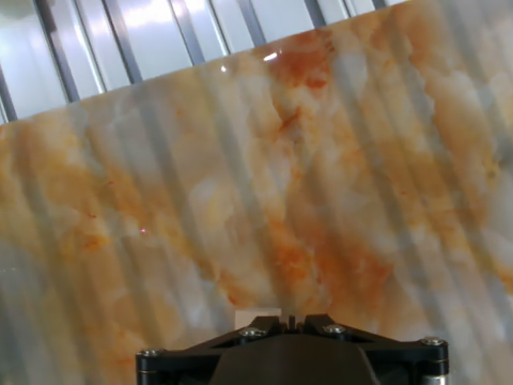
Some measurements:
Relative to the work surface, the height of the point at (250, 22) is 0 centimetres.
